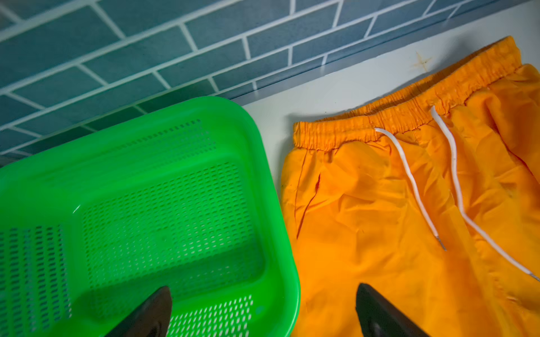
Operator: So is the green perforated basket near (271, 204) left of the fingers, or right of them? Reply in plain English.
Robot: right
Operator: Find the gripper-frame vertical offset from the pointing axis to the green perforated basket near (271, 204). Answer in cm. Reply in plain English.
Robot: Shift 2.3 cm down.
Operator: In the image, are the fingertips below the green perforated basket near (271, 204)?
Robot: Yes.
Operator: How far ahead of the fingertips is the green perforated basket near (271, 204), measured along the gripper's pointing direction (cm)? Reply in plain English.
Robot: Something like 10.8 cm.
